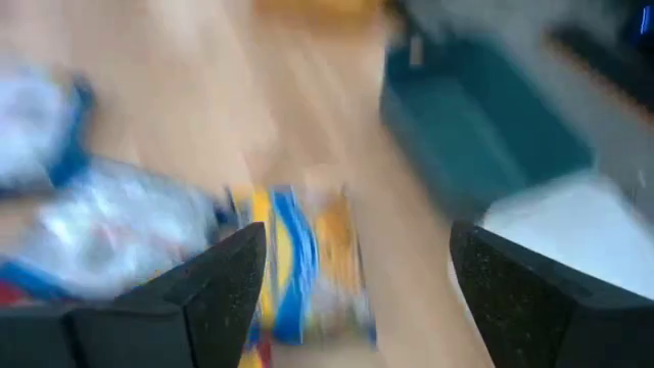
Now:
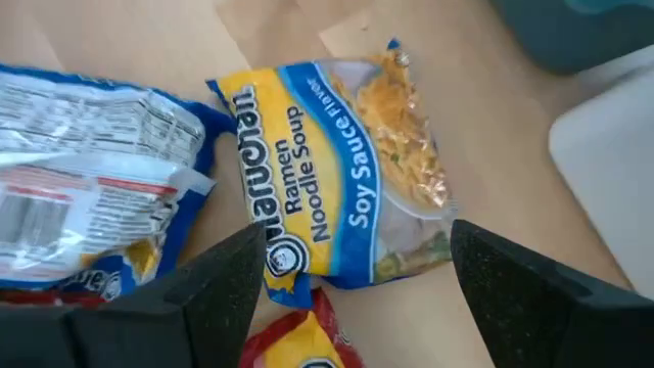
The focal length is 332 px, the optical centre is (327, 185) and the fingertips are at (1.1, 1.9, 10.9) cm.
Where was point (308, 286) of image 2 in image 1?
[258, 337]
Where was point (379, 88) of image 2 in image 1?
[330, 211]
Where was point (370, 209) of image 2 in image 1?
[307, 281]
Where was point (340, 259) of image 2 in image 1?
[282, 314]
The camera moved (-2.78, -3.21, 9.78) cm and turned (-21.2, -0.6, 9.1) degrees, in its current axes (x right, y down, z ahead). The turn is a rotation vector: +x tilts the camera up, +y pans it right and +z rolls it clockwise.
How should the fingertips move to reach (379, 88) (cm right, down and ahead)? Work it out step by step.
Match in image 1: (330, 211)
Lens distortion: small
Corrected for the turn = (330, 211) rotated by (21.2, 0.6, -9.1) degrees = (328, 85)
Shift in x = 328 - 379 = -51 px
Pixels from centre = 328 - 327 = 1 px
Depth = (focal length * move right - pixels from centre * move ahead) / shift = (332 * (-2.78) - 1 * 9.78) / (-51) = (-922.96 - 9.78) / (-51) = -932.74 / (-51) = 18.3 cm
Right of the camera = (x - centre x) * depth / focal length = (379 - 327) * 18.3 / 332 = 2.9 cm
Down from the camera = (y - centre y) * depth / focal length = (88 - 185) * 18.3 / 332 = -5.3 cm
From the fingertips = (right, down, depth) - fingertips = (2.9, -5.3, 18.3) - (1.1, 1.9, 10.9) = (1.8, -7.2, 7.4) cm
Between the fingers? no
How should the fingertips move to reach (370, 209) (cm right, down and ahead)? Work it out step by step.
Match in image 1: (307, 281)
Lens distortion: small
Corrected for the turn = (307, 281) rotated by (21.2, 0.6, -9.1) degrees = (316, 158)
Shift in x = 316 - 370 = -54 px
Pixels from centre = 316 - 327 = -11 px
Depth = (focal length * move right - pixels from centre * move ahead) / shift = (332 * (-2.78) - (-11) * 9.78) / (-54) = (-922.96 - (-107.58)) / (-54) = -815.38 / (-54) = 15.1 cm
Right of the camera = (x - centre x) * depth / focal length = (370 - 327) * 15.1 / 332 = 2.0 cm
Down from the camera = (y - centre y) * depth / focal length = (209 - 185) * 15.1 / 332 = 1.1 cm
From the fingertips = (right, down, depth) - fingertips = (2.0, 1.1, 15.1) - (1.1, 1.9, 10.9) = (0.9, -0.8, 4.2) cm
Between the fingers? no
